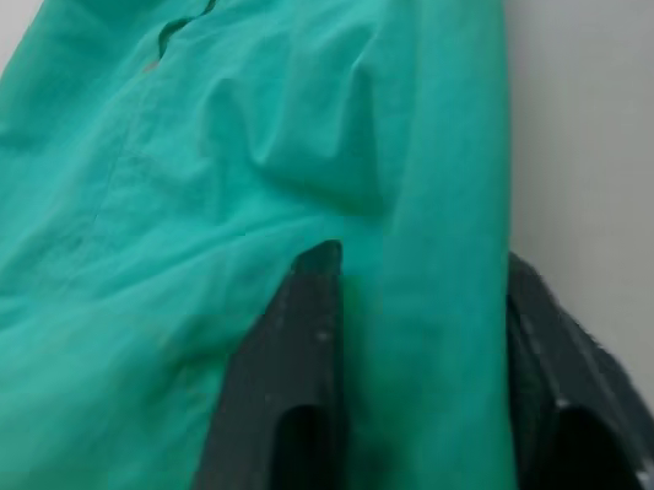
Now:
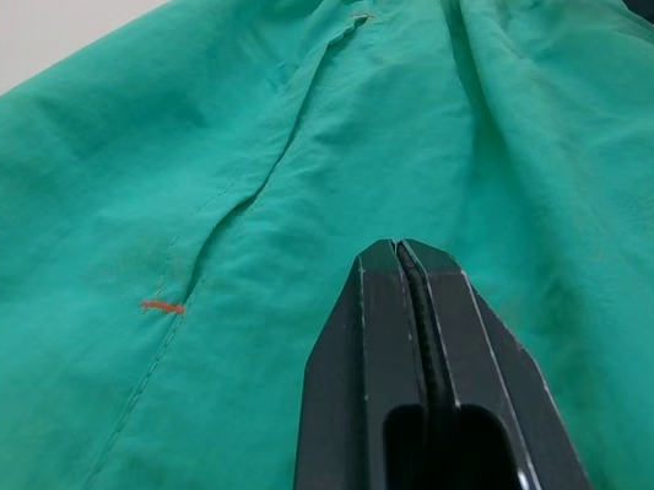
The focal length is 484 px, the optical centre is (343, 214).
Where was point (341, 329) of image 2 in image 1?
on the gripper
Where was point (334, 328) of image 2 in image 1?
on the gripper
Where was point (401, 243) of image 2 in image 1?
on the gripper
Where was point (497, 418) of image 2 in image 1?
on the gripper
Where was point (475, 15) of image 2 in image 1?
out of view
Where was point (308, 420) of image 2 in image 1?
on the gripper
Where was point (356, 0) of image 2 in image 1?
out of view
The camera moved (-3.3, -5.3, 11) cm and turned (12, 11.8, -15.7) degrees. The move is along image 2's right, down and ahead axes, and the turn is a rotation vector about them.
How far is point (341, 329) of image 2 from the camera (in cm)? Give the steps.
In image 1: it moves with the camera, so can't triangulate
Depth by eye ~ 6.7 cm
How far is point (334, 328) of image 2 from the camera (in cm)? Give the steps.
In image 1: it moves with the camera, so can't triangulate
Depth by eye ~ 6.8 cm
